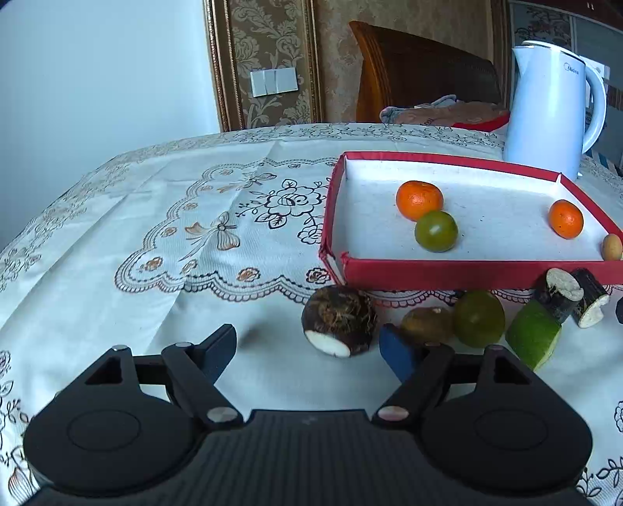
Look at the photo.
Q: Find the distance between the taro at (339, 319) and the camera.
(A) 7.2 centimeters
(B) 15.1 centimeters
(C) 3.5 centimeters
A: B
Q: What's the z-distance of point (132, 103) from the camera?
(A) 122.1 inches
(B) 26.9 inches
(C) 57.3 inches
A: B
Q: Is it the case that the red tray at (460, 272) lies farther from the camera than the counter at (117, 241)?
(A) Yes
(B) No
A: B
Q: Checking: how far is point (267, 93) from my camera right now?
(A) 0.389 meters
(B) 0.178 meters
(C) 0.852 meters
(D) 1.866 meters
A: C
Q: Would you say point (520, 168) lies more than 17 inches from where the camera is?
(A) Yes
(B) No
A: B
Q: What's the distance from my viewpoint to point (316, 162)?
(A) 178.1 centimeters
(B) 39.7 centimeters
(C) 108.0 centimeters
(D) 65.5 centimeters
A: B
